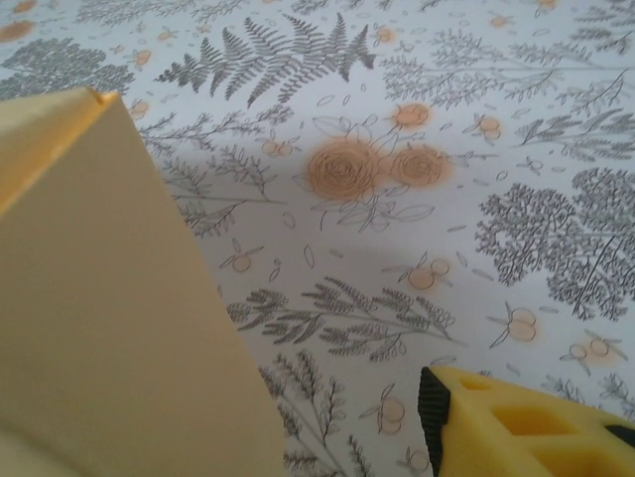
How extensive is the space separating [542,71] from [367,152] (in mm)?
126

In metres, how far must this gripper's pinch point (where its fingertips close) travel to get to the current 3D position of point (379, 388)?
0.079

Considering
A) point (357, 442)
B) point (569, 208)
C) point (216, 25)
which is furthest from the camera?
point (216, 25)

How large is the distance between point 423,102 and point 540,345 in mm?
153

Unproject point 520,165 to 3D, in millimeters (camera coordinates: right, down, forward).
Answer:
(108, -39, 209)

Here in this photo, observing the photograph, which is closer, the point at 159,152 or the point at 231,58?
the point at 159,152

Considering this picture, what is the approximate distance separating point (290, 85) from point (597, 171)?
18.9 cm

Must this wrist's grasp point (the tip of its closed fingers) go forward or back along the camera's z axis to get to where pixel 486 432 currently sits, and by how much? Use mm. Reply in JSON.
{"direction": "back", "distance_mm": 32}

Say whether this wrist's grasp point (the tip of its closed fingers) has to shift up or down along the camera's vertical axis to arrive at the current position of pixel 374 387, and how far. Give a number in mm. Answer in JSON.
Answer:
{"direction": "down", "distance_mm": 27}

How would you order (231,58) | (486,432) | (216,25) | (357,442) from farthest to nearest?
(216,25) > (231,58) > (357,442) > (486,432)

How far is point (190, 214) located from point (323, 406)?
0.126 metres

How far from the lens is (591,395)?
15.3cm

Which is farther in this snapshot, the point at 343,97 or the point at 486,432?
the point at 343,97

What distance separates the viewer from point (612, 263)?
17.7 cm

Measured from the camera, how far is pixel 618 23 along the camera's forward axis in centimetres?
25.4

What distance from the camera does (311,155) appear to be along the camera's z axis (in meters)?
0.229

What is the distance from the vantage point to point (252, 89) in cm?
26.3

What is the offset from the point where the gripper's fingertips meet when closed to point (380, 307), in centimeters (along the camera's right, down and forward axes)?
(2.7, -0.4, 8.7)

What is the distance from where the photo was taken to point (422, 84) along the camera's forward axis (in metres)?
0.246

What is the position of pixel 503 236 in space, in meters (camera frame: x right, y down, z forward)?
(0.090, -0.001, 0.190)

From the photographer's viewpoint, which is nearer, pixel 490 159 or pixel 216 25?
pixel 490 159

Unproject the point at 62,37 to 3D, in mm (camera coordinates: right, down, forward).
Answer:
(-217, -169, 322)

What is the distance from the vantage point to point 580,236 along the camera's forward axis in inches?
7.29

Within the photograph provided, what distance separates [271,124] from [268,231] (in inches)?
3.05

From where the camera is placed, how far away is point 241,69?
275mm

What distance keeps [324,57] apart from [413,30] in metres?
0.067

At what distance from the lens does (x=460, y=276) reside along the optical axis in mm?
182
